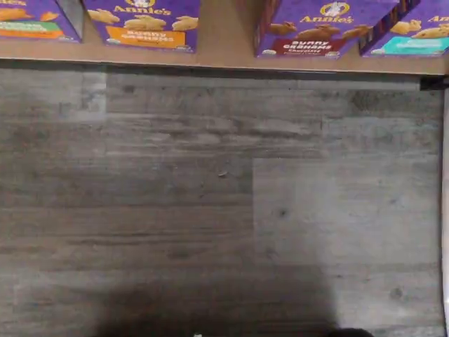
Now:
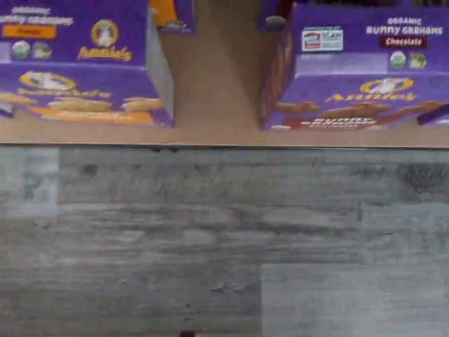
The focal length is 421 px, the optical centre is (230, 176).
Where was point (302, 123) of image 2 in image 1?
[284, 46]
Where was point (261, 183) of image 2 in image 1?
[252, 102]
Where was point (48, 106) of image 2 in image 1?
[124, 24]
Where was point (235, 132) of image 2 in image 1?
[237, 58]
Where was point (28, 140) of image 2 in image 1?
[93, 59]
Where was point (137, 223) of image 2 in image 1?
[164, 128]
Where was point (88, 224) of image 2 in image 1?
[129, 128]
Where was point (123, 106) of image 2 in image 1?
[172, 25]
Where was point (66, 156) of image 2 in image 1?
[111, 79]
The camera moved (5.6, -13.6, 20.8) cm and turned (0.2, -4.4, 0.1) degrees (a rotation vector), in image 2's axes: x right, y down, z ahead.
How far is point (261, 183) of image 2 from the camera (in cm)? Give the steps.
Same point in image 1: (252, 102)
Lens distortion: small
Without the rotation = (252, 102) rotated by (-0.2, 4.4, -0.1) degrees = (284, 103)
Disparity in y = 103 - 183 = -80 px
Pixels from centre = 103 - 176 = -73 px
Depth = (focal length × move down - pixels from centre × move ahead) / disparity = (421 × (-13.6) - (-73) × 20.8) / (-80) = (-5725.6 - (-1518.4)) / (-80) = -4207.2 / (-80) = 52.6 cm
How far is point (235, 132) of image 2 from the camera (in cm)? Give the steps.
Same point in image 1: (237, 58)
Lens distortion: small
Without the rotation = (237, 58) rotated by (-0.2, 4.4, -0.1) degrees = (269, 59)
Disparity in y = 59 - 132 = -73 px
Pixels from centre = 59 - 176 = -117 px
Depth = (focal length × move down - pixels from centre × move ahead) / disparity = (421 × (-13.6) - (-117) × 20.8) / (-73) = (-5725.6 - (-2433.6)) / (-73) = -3292 / (-73) = 45.1 cm
